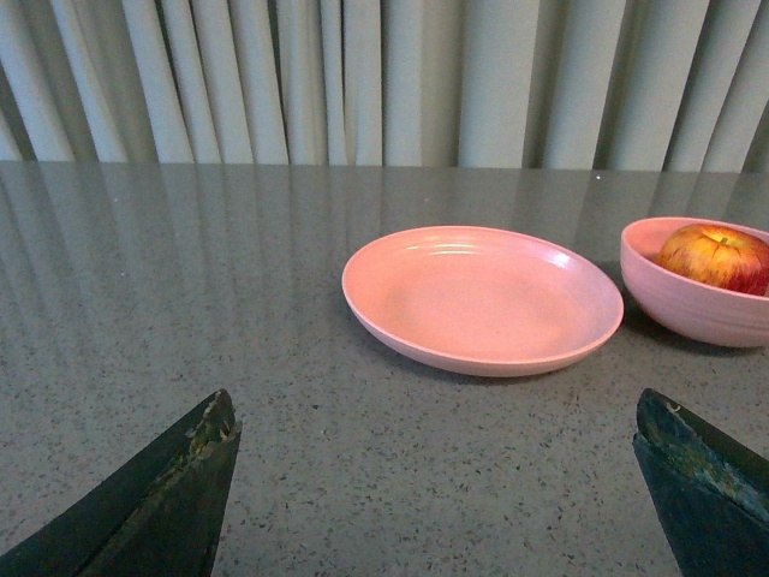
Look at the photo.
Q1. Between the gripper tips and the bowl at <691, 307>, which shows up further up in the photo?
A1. the bowl at <691, 307>

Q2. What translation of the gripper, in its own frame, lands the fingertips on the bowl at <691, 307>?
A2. 179 millimetres to the right, 82 millimetres down and 170 millimetres forward

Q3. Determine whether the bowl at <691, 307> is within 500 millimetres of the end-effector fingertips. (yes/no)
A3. yes

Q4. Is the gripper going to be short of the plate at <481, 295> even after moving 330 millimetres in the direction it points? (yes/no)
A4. no

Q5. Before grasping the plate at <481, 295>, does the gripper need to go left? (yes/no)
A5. no

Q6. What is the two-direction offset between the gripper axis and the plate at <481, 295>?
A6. 66 millimetres to the right and 114 millimetres down

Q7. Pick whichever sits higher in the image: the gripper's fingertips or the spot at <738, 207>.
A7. the spot at <738, 207>

